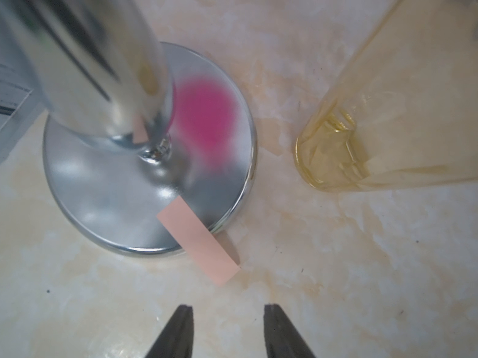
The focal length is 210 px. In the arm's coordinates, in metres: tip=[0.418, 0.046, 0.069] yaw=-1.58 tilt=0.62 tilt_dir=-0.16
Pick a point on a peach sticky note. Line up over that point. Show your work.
Peach sticky note: pixel (198, 242)
Spot straight below the gripper: (213, 277)
Offset right in the image ≈ -0.011 m
Offset up in the image ≈ 0.024 m
Image right, in the arm's axes = (cos(yaw), sin(yaw)) = (cos(-1.58), sin(-1.58)) = (-0.009, -1.000)
Image up, in the arm's axes = (-sin(yaw), cos(yaw)) = (1.000, -0.009)
Move = offset right × image right + offset up × image up = -0.011 × (-0.009, -1.000) + 0.024 × (1.000, -0.009) = (0.024, 0.011) m
Goal = tip + move = (0.418, 0.046) + (0.024, 0.011) = (0.442, 0.057) m
Length of the move = √(0.024² + 0.011²) = 0.026 m
Already lined up (within 0.02 m)? 0.026 ≥ 0.02, so no
